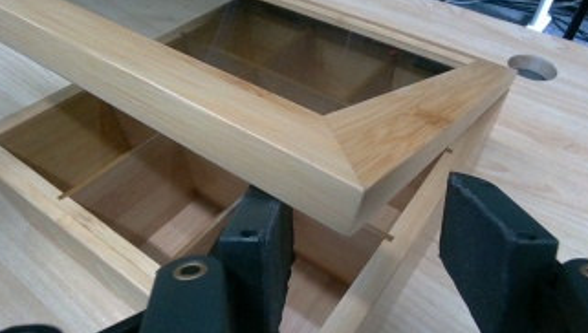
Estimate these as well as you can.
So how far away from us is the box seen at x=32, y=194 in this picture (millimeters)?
Approximately 200mm.
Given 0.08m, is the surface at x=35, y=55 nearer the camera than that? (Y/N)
N.
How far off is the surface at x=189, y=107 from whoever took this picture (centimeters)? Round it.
Approximately 10cm.
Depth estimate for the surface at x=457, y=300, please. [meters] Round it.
Approximately 0.23m.
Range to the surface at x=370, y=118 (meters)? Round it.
Approximately 0.12m.
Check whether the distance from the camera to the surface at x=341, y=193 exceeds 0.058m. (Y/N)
Y.
